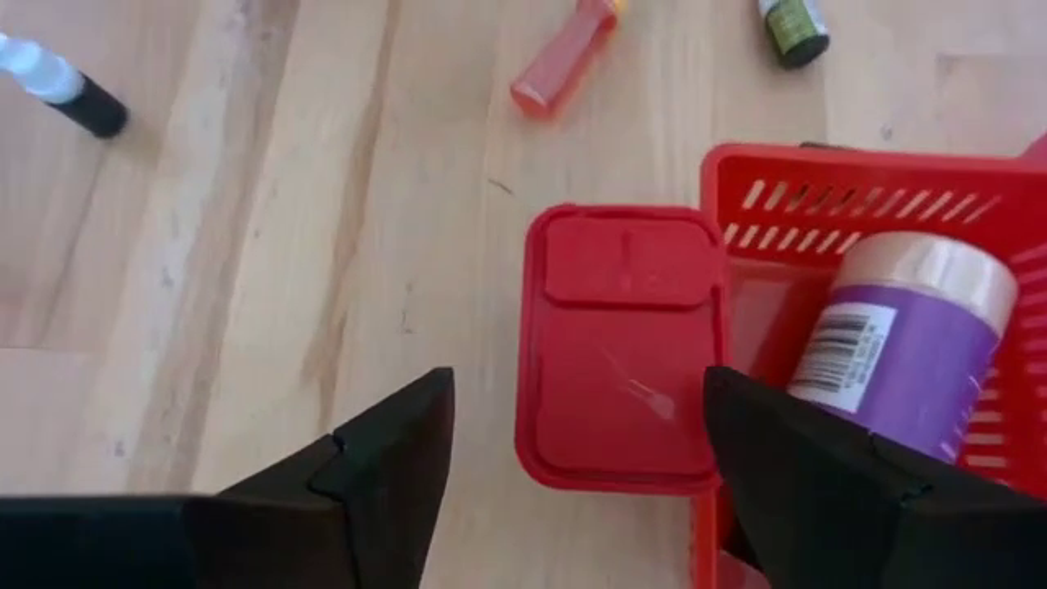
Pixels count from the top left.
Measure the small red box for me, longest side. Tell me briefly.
Roughly 63 millimeters.
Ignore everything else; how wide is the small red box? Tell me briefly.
Just about 44 millimeters.
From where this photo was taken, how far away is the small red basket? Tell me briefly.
Roughly 165 millimeters.
